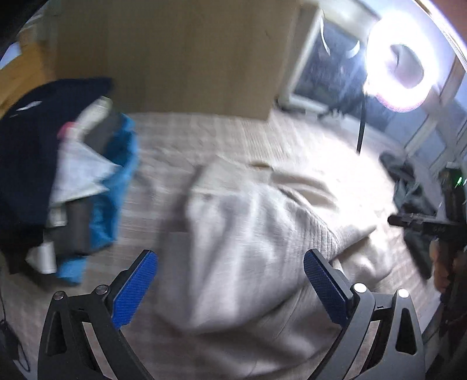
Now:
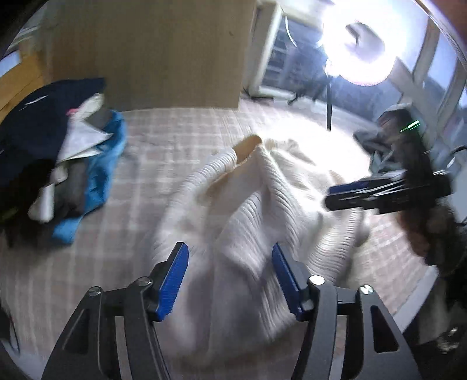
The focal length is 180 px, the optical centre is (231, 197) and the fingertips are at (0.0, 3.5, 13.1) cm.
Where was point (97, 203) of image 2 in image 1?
[104, 241]
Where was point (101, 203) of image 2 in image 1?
[110, 242]
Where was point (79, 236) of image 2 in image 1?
[85, 278]
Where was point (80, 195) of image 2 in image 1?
[85, 232]
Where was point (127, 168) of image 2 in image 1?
[139, 196]
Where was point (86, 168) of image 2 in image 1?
[90, 199]
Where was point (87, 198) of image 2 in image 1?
[93, 234]
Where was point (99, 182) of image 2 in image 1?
[106, 214]
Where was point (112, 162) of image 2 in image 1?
[120, 189]
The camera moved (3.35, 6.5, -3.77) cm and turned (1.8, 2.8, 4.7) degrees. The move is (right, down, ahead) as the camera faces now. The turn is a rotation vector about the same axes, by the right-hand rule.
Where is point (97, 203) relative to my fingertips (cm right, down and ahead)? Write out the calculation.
Match in image 1: (104, 241)
Lens distortion: too large to triangulate
Estimated depth ≈ 20.9 cm
Right of the camera ≈ -19.6 cm
Down from the camera ≈ 0.9 cm
From the fingertips = (right, down, depth) − fingertips = (-19.6, 0.9, 20.9) − (0.0, 3.5, 13.1) = (-19.6, -2.6, 7.8) cm
Would the fingertips close on that exact spot? no
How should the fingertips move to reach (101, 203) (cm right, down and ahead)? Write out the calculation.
Match in image 1: (110, 242)
Lens distortion: too large to triangulate
Estimated depth ≈ 21.4 cm
Right of the camera ≈ -19.1 cm
Down from the camera ≈ 0.9 cm
From the fingertips = (right, down, depth) − fingertips = (-19.1, 0.9, 21.4) − (0.0, 3.5, 13.1) = (-19.1, -2.6, 8.3) cm
Would the fingertips close on that exact spot? no
